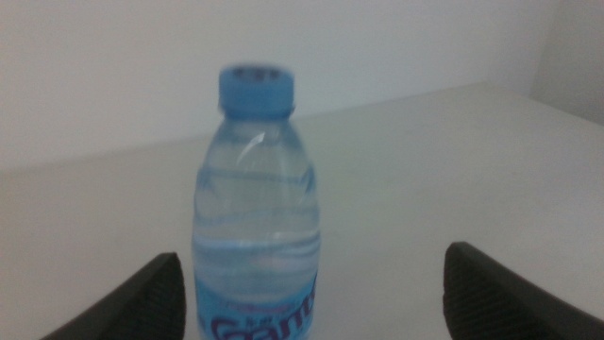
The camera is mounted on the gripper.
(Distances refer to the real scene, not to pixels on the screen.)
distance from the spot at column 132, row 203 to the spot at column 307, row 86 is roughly 0.24 m
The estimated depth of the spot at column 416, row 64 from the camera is 0.60 m.
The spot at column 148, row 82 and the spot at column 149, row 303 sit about 0.37 m from each other.
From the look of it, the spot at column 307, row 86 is 0.52 m from the camera.
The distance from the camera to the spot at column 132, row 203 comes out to 0.40 m.
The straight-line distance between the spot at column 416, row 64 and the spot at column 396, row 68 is 0.04 m.
